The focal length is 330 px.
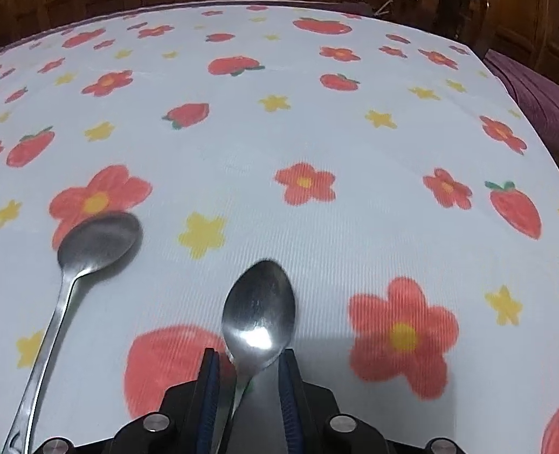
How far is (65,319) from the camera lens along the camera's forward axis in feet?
0.421

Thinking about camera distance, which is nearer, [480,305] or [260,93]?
[480,305]

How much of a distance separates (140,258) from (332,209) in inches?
4.00

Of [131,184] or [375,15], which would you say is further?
[375,15]

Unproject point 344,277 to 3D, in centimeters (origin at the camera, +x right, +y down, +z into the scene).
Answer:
(3.0, 2.3, 15.0)

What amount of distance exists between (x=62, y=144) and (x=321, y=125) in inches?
7.79

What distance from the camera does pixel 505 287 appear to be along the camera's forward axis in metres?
0.151

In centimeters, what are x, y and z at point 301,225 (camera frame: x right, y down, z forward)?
(1.1, -0.1, 16.8)

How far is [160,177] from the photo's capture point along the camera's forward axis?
188mm

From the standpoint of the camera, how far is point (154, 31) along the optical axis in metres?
0.387

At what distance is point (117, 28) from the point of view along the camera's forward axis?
42.6cm

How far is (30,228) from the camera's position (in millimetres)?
163

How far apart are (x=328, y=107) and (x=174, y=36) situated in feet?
0.844

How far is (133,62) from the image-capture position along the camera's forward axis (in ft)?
1.019

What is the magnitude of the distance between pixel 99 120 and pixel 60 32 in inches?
20.31

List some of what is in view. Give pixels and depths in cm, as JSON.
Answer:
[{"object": "small spoon", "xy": [259, 304], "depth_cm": 12.6}, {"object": "long spoon", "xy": [98, 242], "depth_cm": 14.8}]

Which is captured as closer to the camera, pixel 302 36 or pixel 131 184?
pixel 131 184

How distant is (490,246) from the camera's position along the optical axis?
0.550 ft
